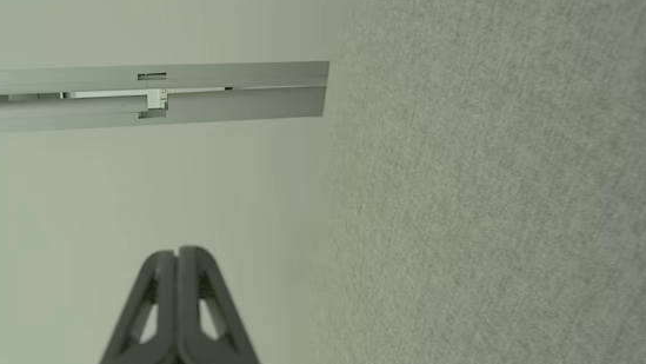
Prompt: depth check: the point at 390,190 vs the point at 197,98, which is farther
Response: point at 197,98

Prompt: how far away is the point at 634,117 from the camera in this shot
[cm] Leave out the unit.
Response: 18.2

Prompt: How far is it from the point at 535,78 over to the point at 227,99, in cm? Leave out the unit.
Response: 57.0

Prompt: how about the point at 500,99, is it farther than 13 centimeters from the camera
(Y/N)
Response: Y

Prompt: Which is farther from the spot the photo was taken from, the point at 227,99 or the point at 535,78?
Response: point at 227,99

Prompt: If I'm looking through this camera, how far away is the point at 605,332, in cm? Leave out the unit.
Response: 19.1

